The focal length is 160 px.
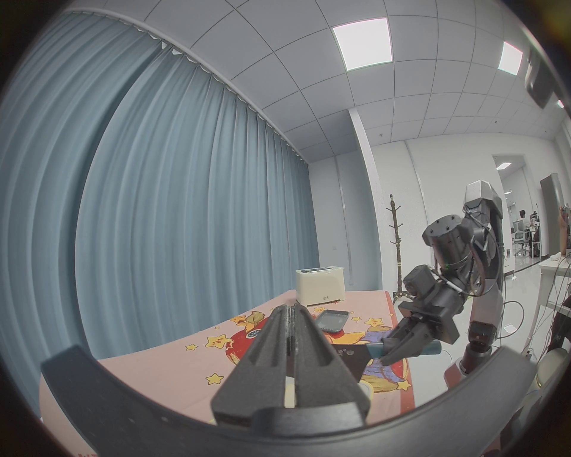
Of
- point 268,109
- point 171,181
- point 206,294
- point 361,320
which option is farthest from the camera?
point 268,109

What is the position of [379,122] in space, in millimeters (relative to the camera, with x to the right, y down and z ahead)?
(1555, -1727, 2004)

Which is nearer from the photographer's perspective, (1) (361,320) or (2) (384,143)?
(1) (361,320)

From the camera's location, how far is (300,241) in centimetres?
243.8

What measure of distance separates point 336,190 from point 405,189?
4.336 ft

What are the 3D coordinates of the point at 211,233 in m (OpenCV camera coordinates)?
(-0.544, 0.042, 1.081)

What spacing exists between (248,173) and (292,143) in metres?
1.569

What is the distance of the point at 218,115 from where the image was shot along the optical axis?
4.066ft

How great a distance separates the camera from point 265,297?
152.1 centimetres

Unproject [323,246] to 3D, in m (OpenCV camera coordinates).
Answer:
(0.771, 0.388, 3.049)

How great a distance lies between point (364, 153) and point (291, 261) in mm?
1712

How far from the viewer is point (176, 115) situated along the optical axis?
85.1 centimetres

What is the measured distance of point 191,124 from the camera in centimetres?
98.7

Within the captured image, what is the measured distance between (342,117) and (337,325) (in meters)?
2.630

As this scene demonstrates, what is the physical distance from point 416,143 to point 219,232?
3646 millimetres

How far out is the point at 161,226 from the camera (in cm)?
76.9

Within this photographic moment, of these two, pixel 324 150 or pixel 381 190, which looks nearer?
pixel 381 190

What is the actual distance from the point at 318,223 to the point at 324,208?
0.348 m

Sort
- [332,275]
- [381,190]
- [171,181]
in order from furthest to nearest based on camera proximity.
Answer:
1. [381,190]
2. [171,181]
3. [332,275]

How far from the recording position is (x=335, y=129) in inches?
89.37

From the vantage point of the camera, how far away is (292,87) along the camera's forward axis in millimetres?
1494

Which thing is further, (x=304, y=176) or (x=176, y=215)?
(x=304, y=176)

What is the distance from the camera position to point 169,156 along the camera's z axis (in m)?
0.835
